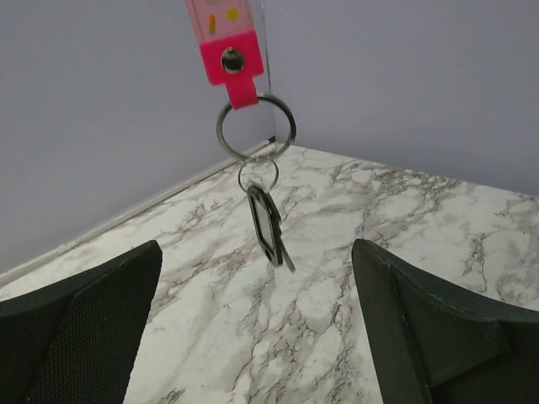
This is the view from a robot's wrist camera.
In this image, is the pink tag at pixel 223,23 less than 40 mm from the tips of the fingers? no
